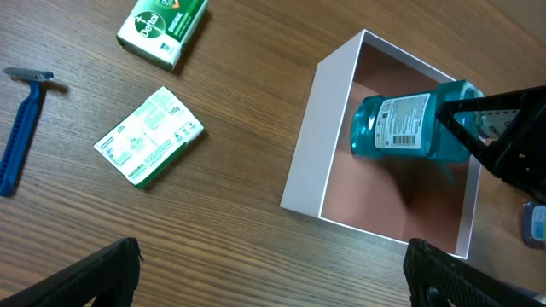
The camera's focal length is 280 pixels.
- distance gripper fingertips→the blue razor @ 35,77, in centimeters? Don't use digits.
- Twenty-seven centimetres.
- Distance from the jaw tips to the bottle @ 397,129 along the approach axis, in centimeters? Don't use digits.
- Twenty centimetres.
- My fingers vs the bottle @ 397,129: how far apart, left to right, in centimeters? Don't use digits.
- Right by thirteen centimetres.
